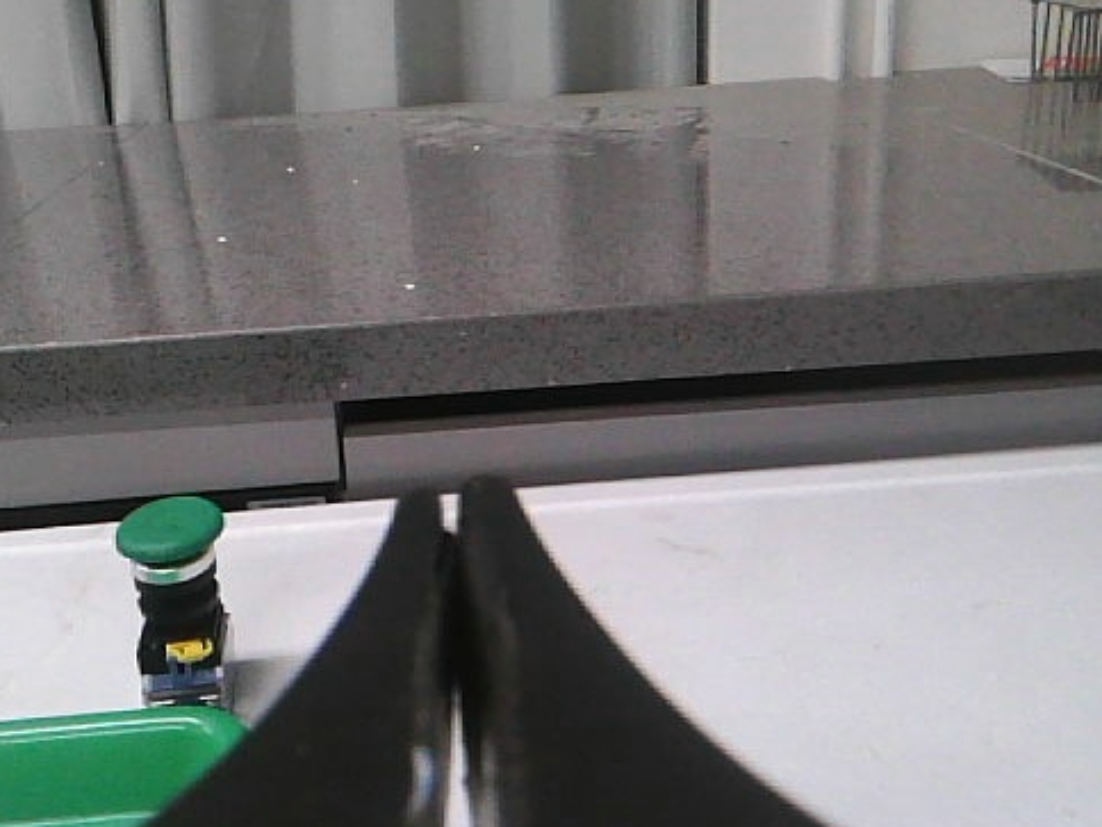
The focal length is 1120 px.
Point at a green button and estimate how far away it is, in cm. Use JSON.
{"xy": [169, 529], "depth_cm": 40.0}
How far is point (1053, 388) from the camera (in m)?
0.564
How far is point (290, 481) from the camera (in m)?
0.569
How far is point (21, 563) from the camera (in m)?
0.528
